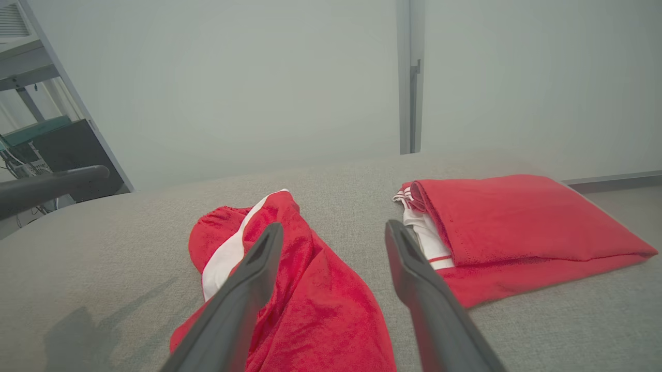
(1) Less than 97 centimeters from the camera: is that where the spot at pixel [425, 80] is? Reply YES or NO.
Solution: YES
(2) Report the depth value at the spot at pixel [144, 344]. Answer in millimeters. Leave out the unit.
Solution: 226
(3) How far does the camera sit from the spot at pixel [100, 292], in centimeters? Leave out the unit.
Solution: 28.5
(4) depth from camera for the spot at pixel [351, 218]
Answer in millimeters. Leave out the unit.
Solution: 327
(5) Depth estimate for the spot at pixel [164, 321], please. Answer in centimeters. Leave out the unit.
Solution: 24.2
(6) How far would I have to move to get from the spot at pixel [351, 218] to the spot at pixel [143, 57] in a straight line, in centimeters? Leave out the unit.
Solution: 78.9
